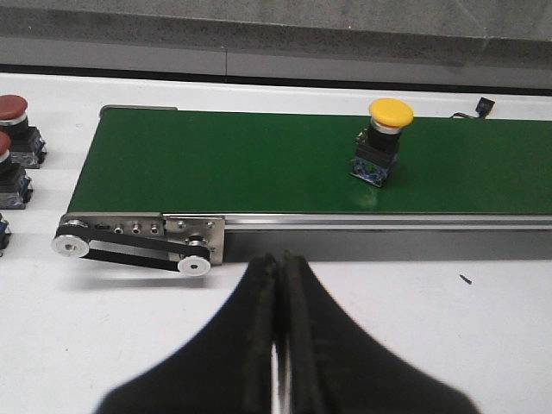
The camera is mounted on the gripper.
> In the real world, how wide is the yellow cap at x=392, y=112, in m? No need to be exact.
0.04
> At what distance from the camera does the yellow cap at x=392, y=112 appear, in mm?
363
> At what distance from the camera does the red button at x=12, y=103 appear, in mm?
428
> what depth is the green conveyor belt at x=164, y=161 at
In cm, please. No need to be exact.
40
